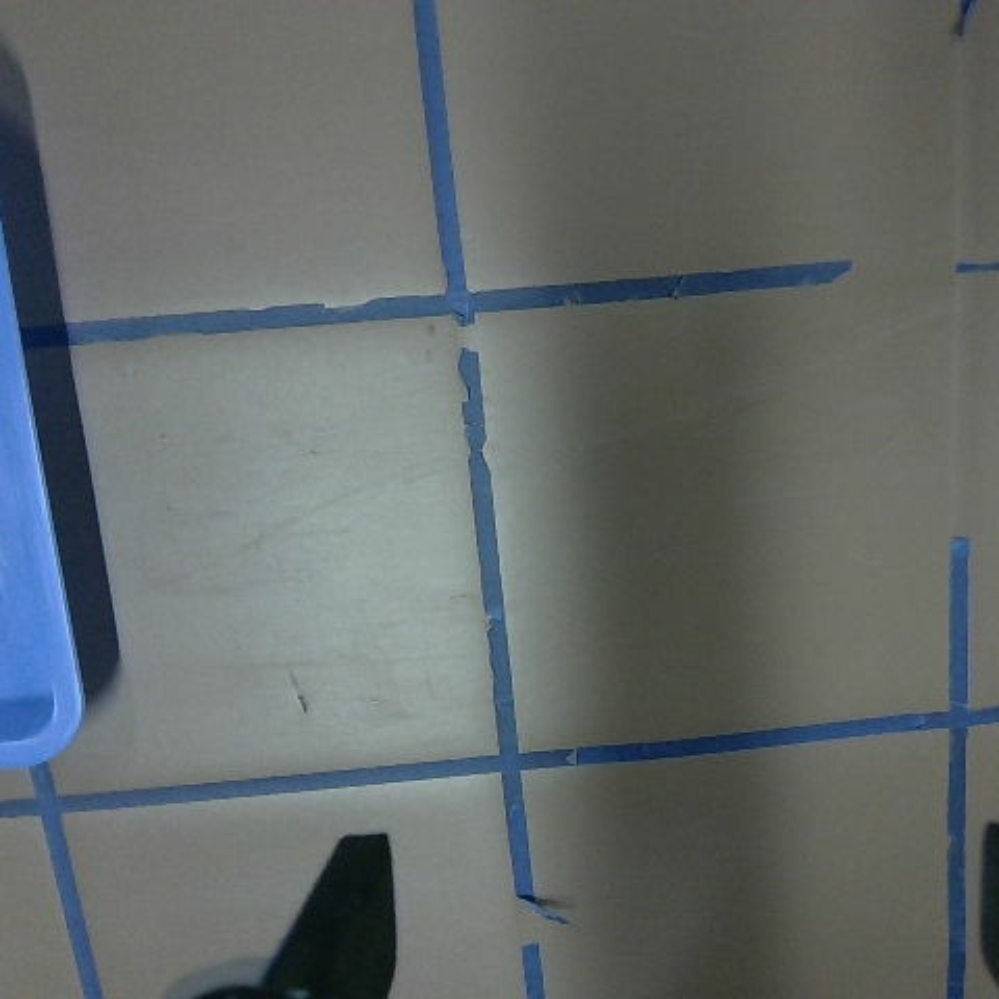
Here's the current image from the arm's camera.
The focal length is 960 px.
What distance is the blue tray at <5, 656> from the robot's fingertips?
44.4 centimetres
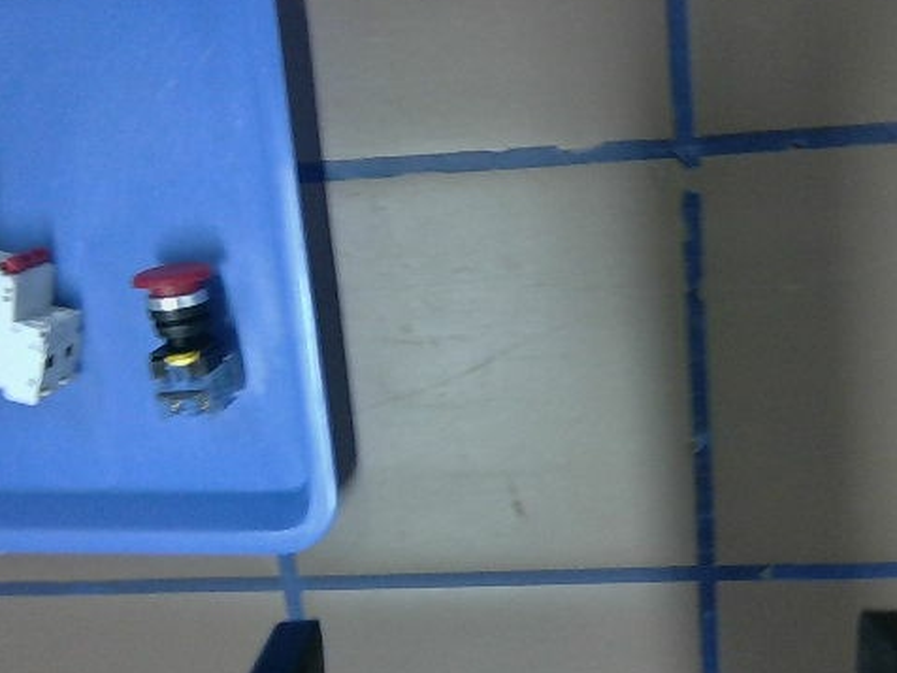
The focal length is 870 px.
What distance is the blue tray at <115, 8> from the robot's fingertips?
38.6 centimetres
